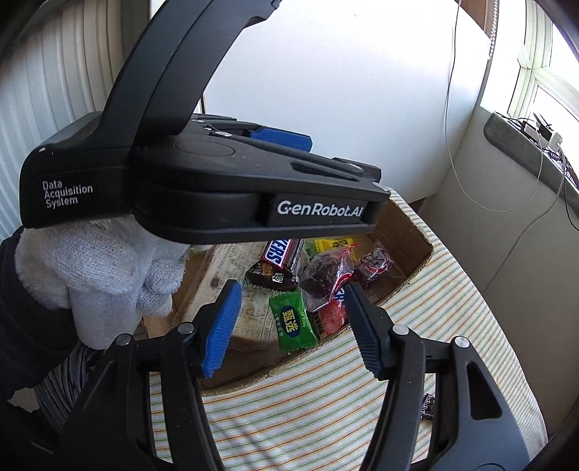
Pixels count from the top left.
- What's the z-distance of the spot at x=264, y=271 from the camera?
- The depth at the spot at x=264, y=271 is 0.170 metres.
- Can you tell how far the spot at x=477, y=215 is from the camera?
- The estimated depth of the spot at x=477, y=215 from the camera is 0.445 metres.
- Along the viewing direction, how far away is the spot at x=306, y=419?
- Seen from the camera, the spot at x=306, y=419 lies at a depth of 0.131 metres.
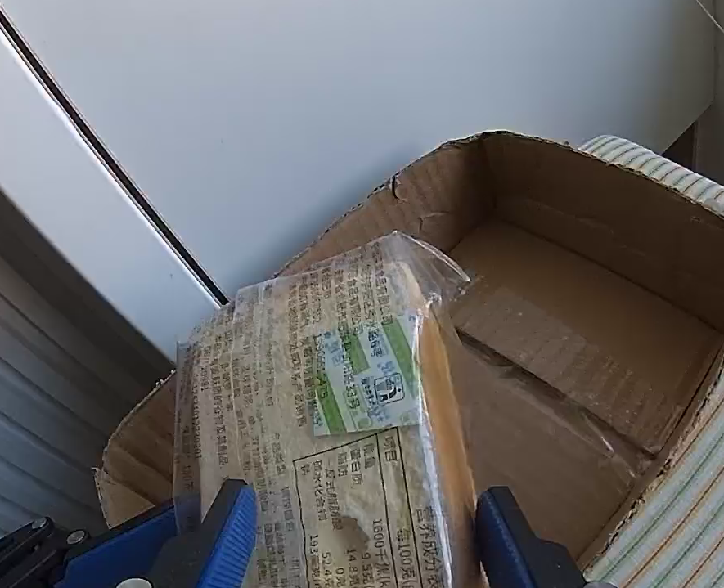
- What's the z-distance of the spot at x=613, y=438 from the camera?
- The depth at the spot at x=613, y=438 is 0.179 metres.
- Can you tell how far the spot at x=384, y=190 is from the camera?
- The estimated depth of the spot at x=384, y=190 from the camera is 0.243 metres.
- Along the viewing direction, how far away is the spot at x=390, y=453?
- Seen from the camera, the spot at x=390, y=453 lies at a depth of 0.104 metres.
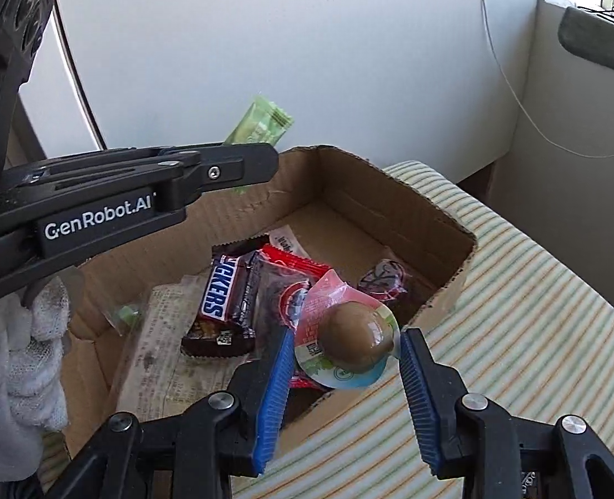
- What's the z-distance of the spot at x=135, y=411 from the camera?
- The depth at the spot at x=135, y=411 is 0.152 metres.
- Can you tell how far the spot at x=593, y=375 is from the camera?
- The estimated depth of the spot at x=593, y=375 from the camera is 0.160 metres.
- Along the viewing direction, how far away is the spot at x=517, y=273?
- Seen from the camera, the spot at x=517, y=273 lies at a depth of 0.229 metres.
